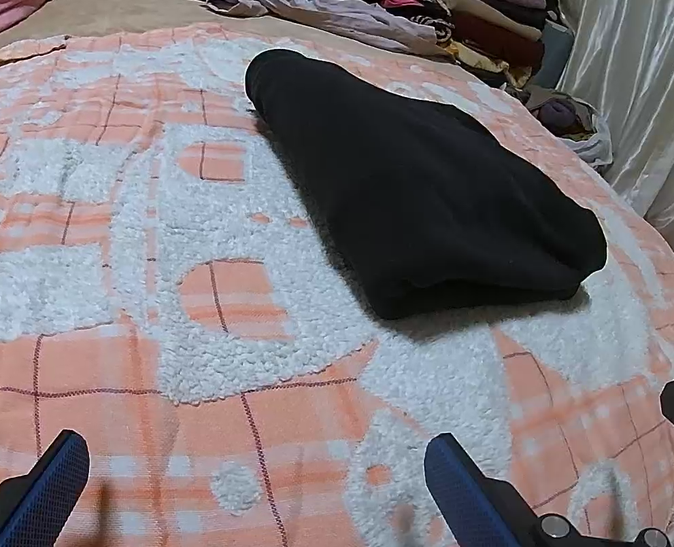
how much further back is the black garment at 417,187 compared to the surface at 192,400
0.063 metres
Pick the nearer of the surface at 243,28 and the surface at 502,95.
the surface at 243,28
depth of the surface at 295,391
0.156 metres
How much more depth does the surface at 231,128 have than the surface at 539,322?
0.068 metres
camera to the surface at 319,170 distance pls
0.232 metres
How far do you reckon the black garment at 417,187 is from the surface at 295,391?
0.114 metres
How far do you reckon the surface at 319,170 is from the surface at 231,128?
0.116 metres
